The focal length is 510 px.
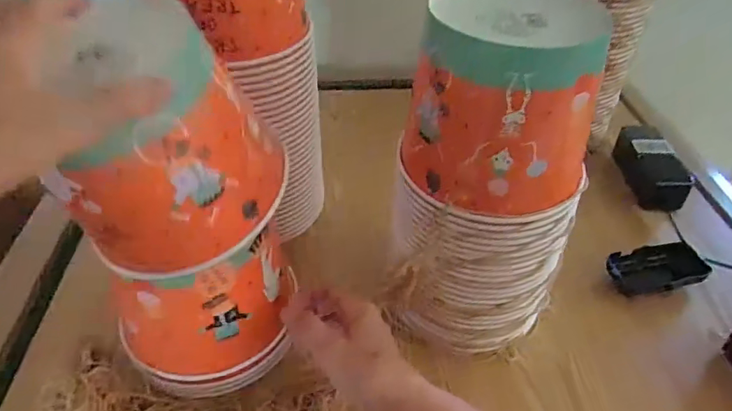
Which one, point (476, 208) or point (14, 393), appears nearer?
point (476, 208)

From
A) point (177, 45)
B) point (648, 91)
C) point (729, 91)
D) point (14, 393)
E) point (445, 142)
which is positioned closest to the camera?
point (177, 45)

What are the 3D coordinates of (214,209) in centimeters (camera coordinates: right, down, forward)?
(-10.1, 0.3, 34.7)

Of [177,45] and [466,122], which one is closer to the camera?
[177,45]

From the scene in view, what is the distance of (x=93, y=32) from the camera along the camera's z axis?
276 millimetres

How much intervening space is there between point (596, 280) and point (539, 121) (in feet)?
0.983

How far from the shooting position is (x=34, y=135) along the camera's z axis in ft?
0.821

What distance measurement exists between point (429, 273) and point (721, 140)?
1370 millimetres

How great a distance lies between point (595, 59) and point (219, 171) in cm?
26.0

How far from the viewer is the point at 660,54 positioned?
5.168ft

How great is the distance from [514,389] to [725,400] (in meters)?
0.202

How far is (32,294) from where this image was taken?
56.0 cm

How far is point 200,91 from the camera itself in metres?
0.313

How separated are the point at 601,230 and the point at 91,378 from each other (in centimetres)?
55.6

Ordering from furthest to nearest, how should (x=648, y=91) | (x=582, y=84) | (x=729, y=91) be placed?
1. (x=648, y=91)
2. (x=729, y=91)
3. (x=582, y=84)

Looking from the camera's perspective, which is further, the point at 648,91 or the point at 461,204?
the point at 648,91

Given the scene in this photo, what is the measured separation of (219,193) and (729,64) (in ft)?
5.011

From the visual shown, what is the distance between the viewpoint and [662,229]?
62.4 centimetres

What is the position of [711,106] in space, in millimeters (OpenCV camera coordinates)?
(1000, -287, 1422)

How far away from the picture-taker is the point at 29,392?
0.464 metres

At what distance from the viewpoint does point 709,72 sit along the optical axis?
141.0 cm

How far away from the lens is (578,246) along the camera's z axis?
1.919 ft

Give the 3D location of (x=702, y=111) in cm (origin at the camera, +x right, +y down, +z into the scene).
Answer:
(99.6, -27.9, 145.7)
